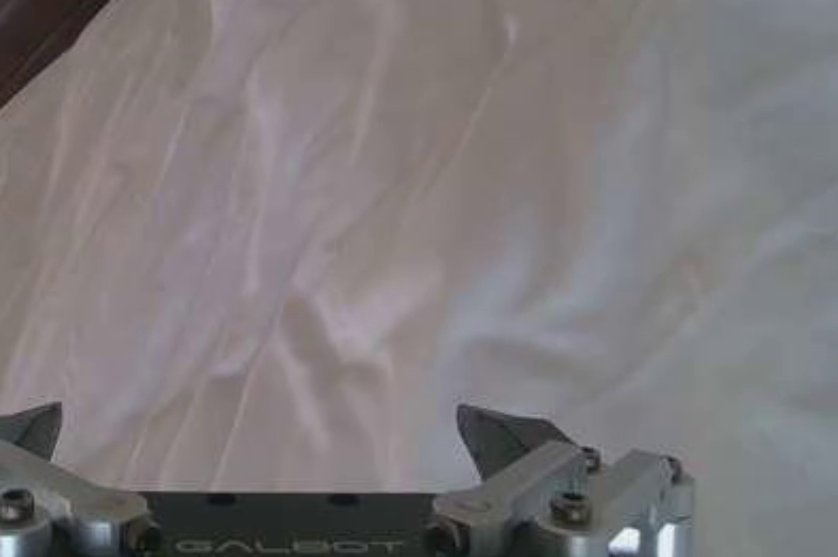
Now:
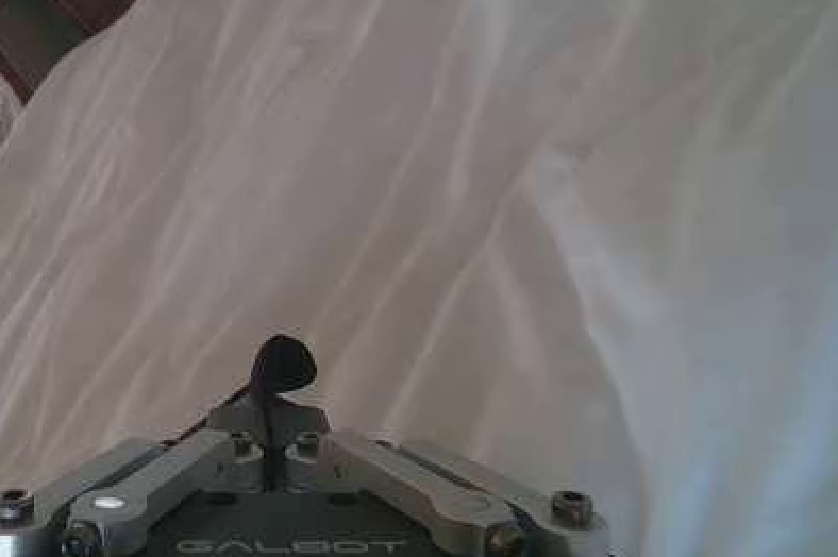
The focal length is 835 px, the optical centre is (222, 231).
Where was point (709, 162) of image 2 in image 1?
[416, 242]
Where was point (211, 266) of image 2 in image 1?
[56, 386]
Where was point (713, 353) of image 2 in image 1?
[425, 391]
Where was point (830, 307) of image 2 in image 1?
[491, 341]
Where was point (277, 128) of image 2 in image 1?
[104, 251]
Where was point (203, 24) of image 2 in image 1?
[35, 160]
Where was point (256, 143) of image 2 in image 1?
[87, 267]
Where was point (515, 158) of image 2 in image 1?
[292, 255]
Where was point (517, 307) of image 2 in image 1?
[300, 379]
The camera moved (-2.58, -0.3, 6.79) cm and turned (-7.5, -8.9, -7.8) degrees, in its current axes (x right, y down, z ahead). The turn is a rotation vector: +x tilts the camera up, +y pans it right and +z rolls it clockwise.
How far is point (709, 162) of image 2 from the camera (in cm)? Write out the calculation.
Match in image 1: (416, 242)
Lens distortion: small
Without the rotation = (416, 242) rotated by (7.5, 8.9, 7.8) degrees = (564, 167)
Disparity in x = 564 - 709 = -145 px
Pixels from centre = 564 - 222 = 342 px
Depth = (focal length * move right - pixels from centre * move ahead) / disparity = (835 * (-2.58) - 342 * 6.79) / (-145) = (-2154.3 - 2322.18) / (-145) = -4476.48 / (-145) = 30.9 cm
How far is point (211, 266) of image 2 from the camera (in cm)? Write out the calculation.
Match in image 1: (56, 386)
Lens distortion: small
Without the rotation = (56, 386) rotated by (7.5, 8.9, 7.8) degrees = (178, 259)
Disparity in x = 178 - 211 = -33 px
Pixels from centre = 178 - 222 = -44 px
Depth = (focal length * move right - pixels from centre * move ahead) / disparity = (835 * (-2.58) - (-44) * 6.79) / (-33) = (-2154.3 - (-298.76)) / (-33) = -1855.54 / (-33) = 56.2 cm
